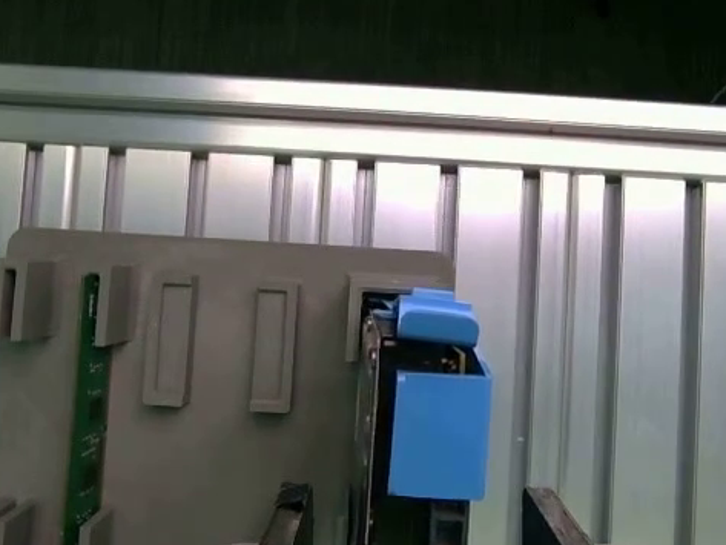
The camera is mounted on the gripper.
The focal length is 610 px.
By my estimate, the blue carrier at x=436, y=430 is 12.8 centimetres from the camera.
The estimated depth of the spot at pixel x=651, y=226 from the camera is 28.6 centimetres.
Seen from the camera, the green memory stick at x=86, y=407 lies at a depth of 25.9 centimetres.
Measured from the camera, the farther of the spot at pixel x=301, y=257 and the spot at pixel x=287, y=544 is the spot at pixel x=301, y=257.
distance from the blue carrier at x=436, y=430 to the green memory stick at x=86, y=407 is roughly 18.8 centimetres
Looking at the spot at pixel x=579, y=396 and the spot at pixel x=537, y=62, what sits nearer the lens is the spot at pixel x=579, y=396.
